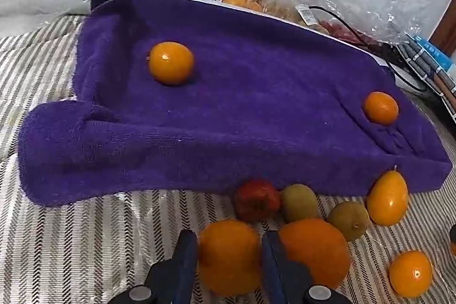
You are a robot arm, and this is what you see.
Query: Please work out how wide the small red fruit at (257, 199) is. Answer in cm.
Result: 2.6 centimeters.
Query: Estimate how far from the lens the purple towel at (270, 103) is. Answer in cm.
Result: 23.9 centimeters.
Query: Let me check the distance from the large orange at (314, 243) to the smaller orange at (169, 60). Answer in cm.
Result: 15.7 centimeters.
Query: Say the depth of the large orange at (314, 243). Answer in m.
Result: 0.123 meters.
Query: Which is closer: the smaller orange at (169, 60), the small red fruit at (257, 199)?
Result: The small red fruit.
